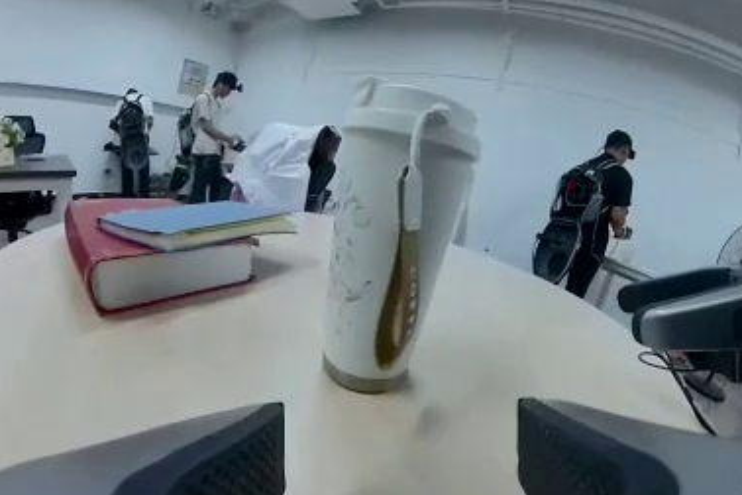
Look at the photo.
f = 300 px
Any idea how wide the tall cup is?
[1] 7.0 centimetres
[2] 3.3 centimetres
=> [1] 7.0 centimetres
Could you estimate how far the tall cup is from the camera?
[1] 9.9 centimetres
[2] 17.0 centimetres
=> [2] 17.0 centimetres
